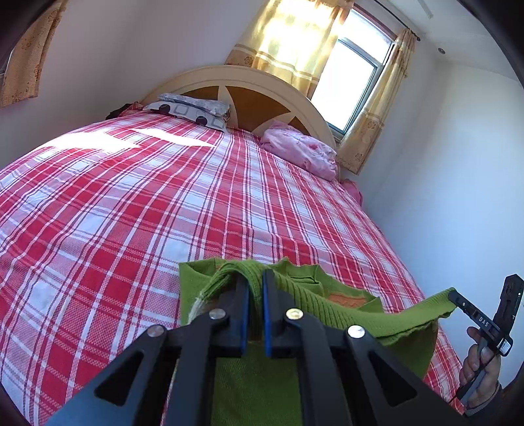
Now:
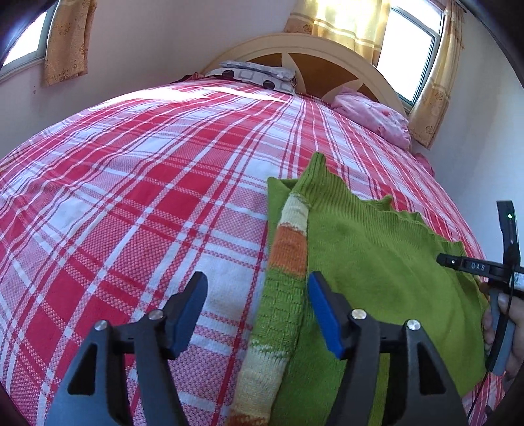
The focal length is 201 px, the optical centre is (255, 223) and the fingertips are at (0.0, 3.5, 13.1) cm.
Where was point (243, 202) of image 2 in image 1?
[161, 284]
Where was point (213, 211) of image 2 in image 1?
[141, 295]
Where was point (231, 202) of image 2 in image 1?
[153, 285]
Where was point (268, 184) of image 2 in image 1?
[179, 267]
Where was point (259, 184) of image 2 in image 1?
[173, 266]
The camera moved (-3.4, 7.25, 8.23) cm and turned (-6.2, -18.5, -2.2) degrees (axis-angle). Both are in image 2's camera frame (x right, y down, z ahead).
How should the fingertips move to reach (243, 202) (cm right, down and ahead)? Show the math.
Match in image 1: (161, 284)
Lens distortion: too large to triangulate
Depth by eye ≈ 19.6 cm
Right of the camera = (x − centre x) × depth ÷ focal length = (243 − 255) × 19.6 ÷ 201 = -1.2 cm
Down from the camera = (y − centre y) × depth ÷ focal length = (202 − 223) × 19.6 ÷ 201 = -2.0 cm
Offset = (right, down, depth) − fingertips = (-1.2, -2.0, 19.6) − (0.0, 3.5, 13.1) = (-1.2, -5.5, 6.5) cm
If I closed now, would that point be between the fingertips? no
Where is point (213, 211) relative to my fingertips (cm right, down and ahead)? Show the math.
Match in image 1: (141, 295)
Lens distortion: too large to triangulate
Depth by eye ≈ 17.7 cm
Right of the camera = (x − centre x) × depth ÷ focal length = (213 − 255) × 17.7 ÷ 201 = -3.7 cm
Down from the camera = (y − centre y) × depth ÷ focal length = (211 − 223) × 17.7 ÷ 201 = -1.1 cm
Offset = (right, down, depth) − fingertips = (-3.7, -1.1, 17.7) − (0.0, 3.5, 13.1) = (-3.7, -4.6, 4.6) cm
If I closed now, would that point be between the fingertips? no
